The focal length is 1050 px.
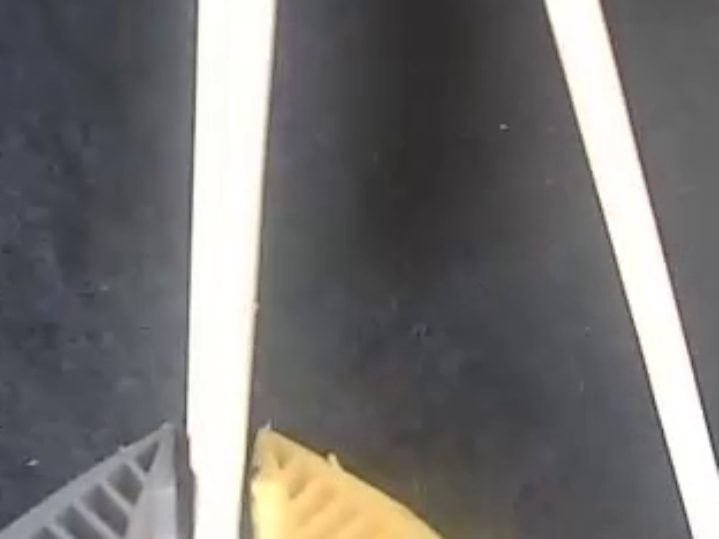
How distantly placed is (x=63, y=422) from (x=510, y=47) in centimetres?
8.1

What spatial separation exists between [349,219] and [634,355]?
0.148 ft

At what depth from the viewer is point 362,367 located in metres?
0.148

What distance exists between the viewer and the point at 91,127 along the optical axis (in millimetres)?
135

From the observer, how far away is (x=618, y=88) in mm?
136

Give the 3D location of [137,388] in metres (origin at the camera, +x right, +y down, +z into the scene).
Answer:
(-0.032, 0.017, 0.148)

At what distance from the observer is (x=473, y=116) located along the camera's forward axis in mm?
136

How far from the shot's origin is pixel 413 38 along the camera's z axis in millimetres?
133

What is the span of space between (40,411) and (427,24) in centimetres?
7.6

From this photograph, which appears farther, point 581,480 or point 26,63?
point 581,480

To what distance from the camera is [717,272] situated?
145 millimetres

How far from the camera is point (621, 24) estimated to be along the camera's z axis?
0.438 ft

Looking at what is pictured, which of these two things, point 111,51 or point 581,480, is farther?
point 581,480

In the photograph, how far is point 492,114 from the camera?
136mm

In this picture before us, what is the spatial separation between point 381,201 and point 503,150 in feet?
0.056

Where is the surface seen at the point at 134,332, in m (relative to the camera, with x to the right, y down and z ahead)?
(-0.031, 0.009, 0.145)

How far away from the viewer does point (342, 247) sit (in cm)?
14.1

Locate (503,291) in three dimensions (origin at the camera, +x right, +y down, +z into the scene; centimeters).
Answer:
(2.0, 0.3, 14.5)

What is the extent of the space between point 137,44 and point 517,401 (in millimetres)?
72

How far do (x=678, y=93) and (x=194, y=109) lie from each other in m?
0.062
